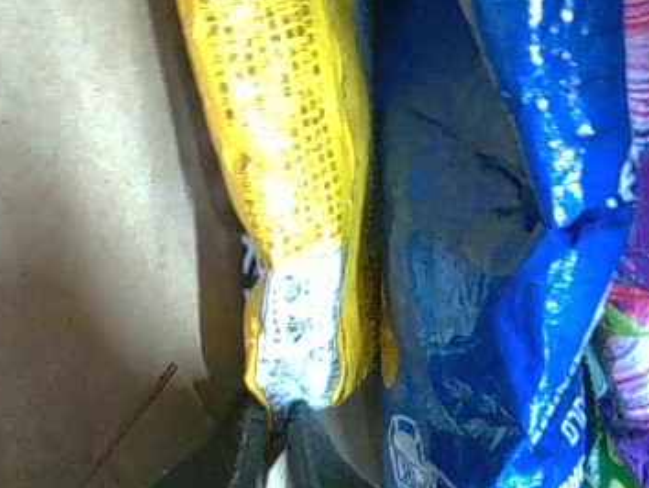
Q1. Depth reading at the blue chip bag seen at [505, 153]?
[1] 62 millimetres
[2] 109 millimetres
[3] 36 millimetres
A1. [2]

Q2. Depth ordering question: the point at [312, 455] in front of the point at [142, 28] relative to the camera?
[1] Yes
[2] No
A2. [1]

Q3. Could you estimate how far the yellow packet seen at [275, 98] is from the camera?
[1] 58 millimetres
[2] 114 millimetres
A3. [2]

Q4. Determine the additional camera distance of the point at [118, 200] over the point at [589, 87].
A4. 28 millimetres

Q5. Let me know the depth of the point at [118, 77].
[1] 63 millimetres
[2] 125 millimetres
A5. [2]

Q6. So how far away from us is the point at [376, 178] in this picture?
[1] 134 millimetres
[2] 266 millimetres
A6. [1]

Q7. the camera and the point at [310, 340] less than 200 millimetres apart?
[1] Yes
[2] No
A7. [1]

